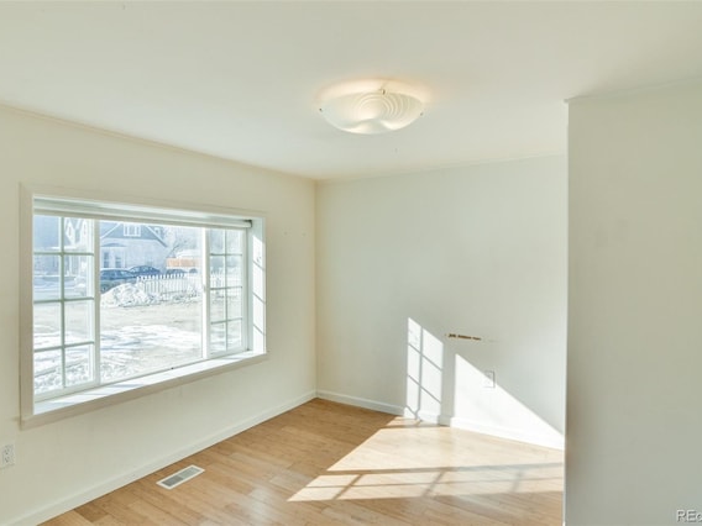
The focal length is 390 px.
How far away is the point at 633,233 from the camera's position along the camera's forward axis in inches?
72.8

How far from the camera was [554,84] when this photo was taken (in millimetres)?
1831

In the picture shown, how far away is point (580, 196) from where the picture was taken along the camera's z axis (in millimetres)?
1958

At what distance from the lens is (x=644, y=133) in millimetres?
1838

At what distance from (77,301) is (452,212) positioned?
2.95 m

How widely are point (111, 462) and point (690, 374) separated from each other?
3.33 metres

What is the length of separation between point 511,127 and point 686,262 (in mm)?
1232

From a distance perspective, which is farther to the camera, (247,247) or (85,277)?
(247,247)

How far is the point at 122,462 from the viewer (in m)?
2.67

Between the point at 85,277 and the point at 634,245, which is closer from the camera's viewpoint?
the point at 634,245

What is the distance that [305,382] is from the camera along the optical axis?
4233 millimetres

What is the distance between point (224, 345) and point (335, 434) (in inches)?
50.3

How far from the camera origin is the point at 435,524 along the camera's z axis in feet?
7.33

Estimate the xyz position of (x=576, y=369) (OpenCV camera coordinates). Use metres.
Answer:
(1.16, 0.55, 1.97)

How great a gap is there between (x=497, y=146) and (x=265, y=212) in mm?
2098

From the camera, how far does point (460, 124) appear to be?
2397 millimetres

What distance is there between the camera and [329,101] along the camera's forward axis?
6.29 feet

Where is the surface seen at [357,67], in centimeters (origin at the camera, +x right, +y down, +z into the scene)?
(3, -84, 167)

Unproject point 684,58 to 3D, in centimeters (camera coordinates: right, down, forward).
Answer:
(136, -84, 156)

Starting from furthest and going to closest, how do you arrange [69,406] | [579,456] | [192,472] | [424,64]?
[192,472], [69,406], [579,456], [424,64]

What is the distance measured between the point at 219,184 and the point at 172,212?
0.45 m

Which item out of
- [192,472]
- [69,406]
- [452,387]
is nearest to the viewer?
[69,406]

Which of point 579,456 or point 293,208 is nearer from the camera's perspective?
point 579,456
